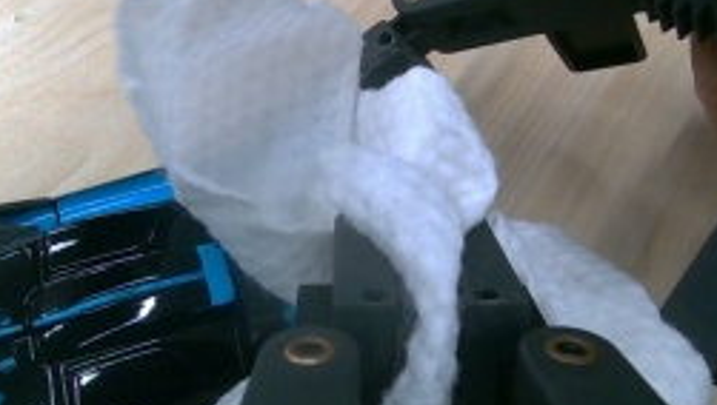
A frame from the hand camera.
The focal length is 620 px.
Tell me the distance between the spot at (627, 209) and the crumpled white wipe located at (269, 115).
A) 21 cm
B) 41 cm
C) 11 cm
-> C) 11 cm
How far does the camera sit from the crumpled white wipe located at (269, 115)?
A) 9 cm
B) 16 cm
C) 27 cm
-> A) 9 cm
Tell me if the spot at (318, 69) is nearer to the camera than 4.3 cm.
A) No
B) Yes
-> A) No
what depth is the spot at (369, 295) at
A) 8 cm
B) 16 cm
C) 4 cm
-> A) 8 cm
What's the z-distance of the spot at (615, 206) from the camera?
A) 16 cm
B) 29 cm
-> A) 16 cm
is the spot at (627, 209) further away than 7 cm from cam
A) Yes
B) No
-> A) Yes
